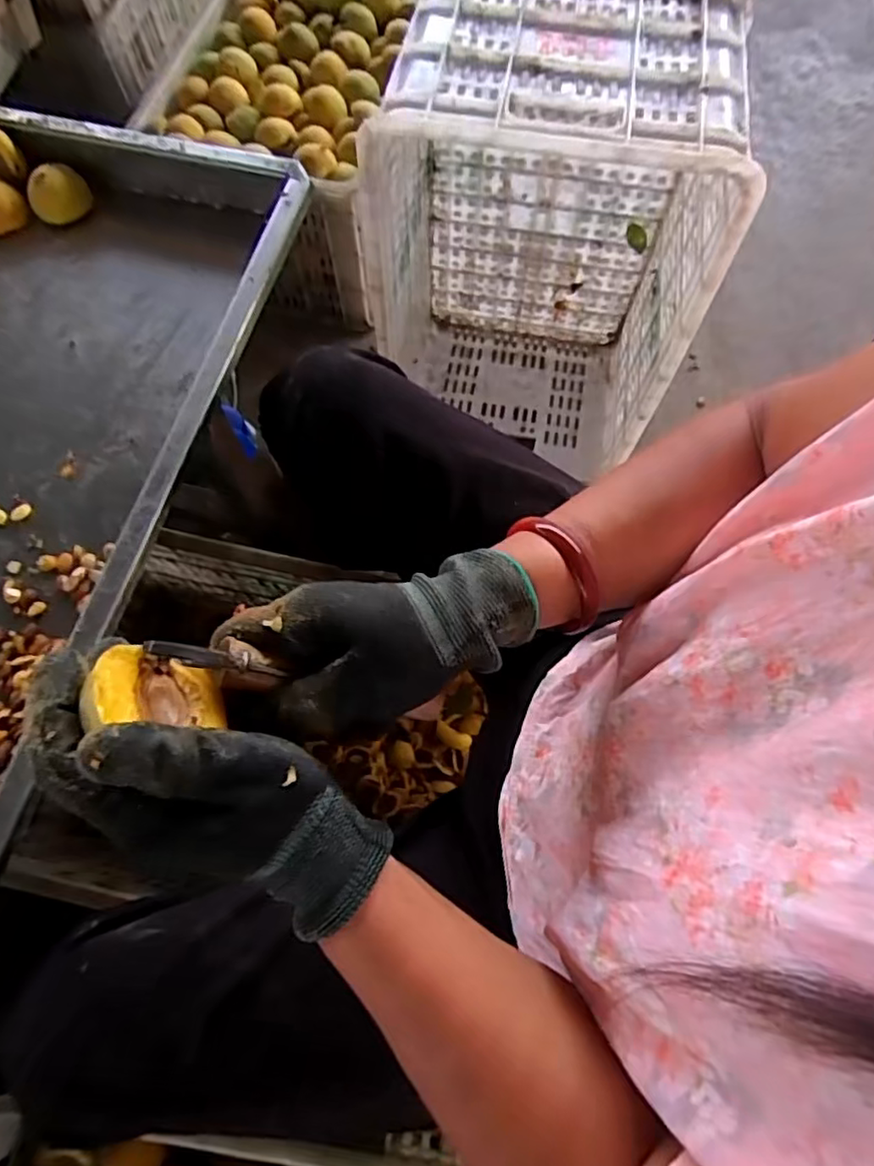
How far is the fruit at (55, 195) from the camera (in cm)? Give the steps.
Endpoints: (26, 196), (93, 196)
True span ≈ 7.0 cm
Span in the image = 93 - 26 = 67 px
Focal length ≈ 640 px
Depth = focal length · true span / span in the image = 640 · 7.0 / 67 = 66.9 cm
